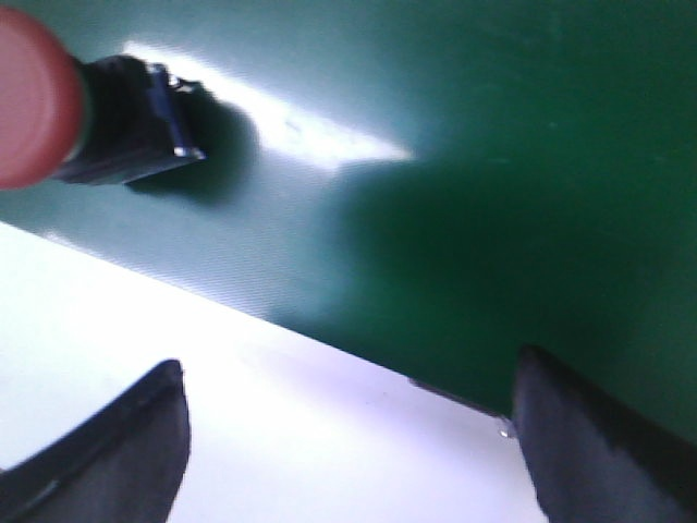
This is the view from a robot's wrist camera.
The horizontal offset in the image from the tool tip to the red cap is 65mm to the left.
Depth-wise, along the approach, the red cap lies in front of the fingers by 17mm.
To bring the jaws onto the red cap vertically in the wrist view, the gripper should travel 64mm up.
